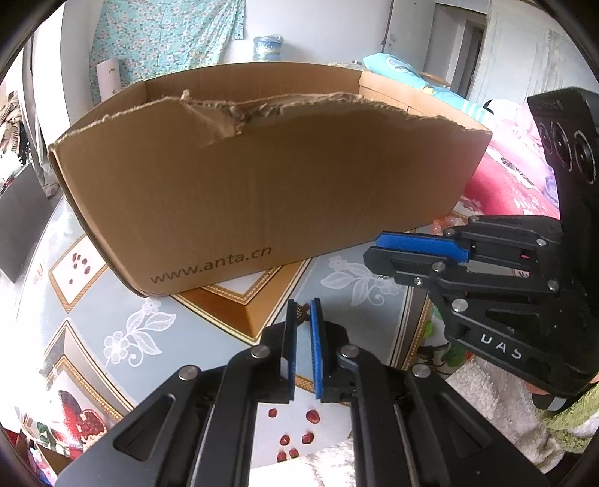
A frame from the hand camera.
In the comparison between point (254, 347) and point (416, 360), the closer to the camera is point (254, 347).
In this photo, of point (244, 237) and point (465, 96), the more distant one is point (465, 96).
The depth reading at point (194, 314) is 0.13 m.
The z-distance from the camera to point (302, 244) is 0.15 m.
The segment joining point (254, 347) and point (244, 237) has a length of 0.06 m.
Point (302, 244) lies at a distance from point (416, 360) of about 0.11 m.
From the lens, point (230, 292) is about 0.14 m away.
